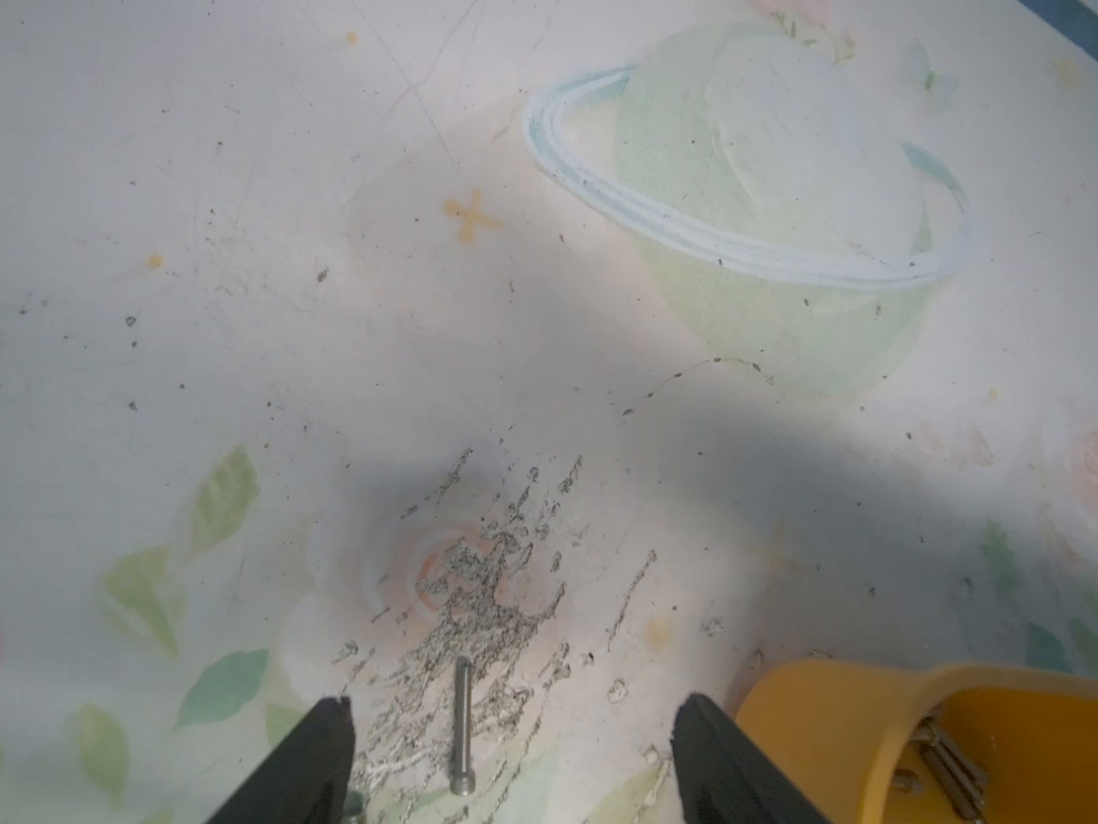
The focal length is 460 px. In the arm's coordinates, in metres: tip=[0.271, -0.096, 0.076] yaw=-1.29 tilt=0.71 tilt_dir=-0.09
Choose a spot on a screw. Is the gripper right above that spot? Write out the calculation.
Screw: at (464, 776)
Spot straight below the gripper: (452, 635)
Gap right in the picture ≈ 0.004 m
Gap up in the picture ≈ -0.043 m
Picture right, in the arm's axes = (cos(yaw), sin(yaw)) = (cos(-1.29), sin(-1.29)) = (0.277, -0.961)
Picture up, in the arm's axes = (-sin(yaw), cos(yaw)) = (0.961, 0.277)
Move = gap right × picture right + gap up × picture up = 0.004 × (0.277, -0.961) + (-0.043) × (0.961, 0.277) = (-0.040, -0.016) m
Goal = tip + move = (0.271, -0.096) + (-0.040, -0.016) = (0.231, -0.112) m
Length of the move = √((-0.040)² + (-0.016)²) = 0.043 m
Lined up (within 0.02 m)? 0.043 ≥ 0.02, so no
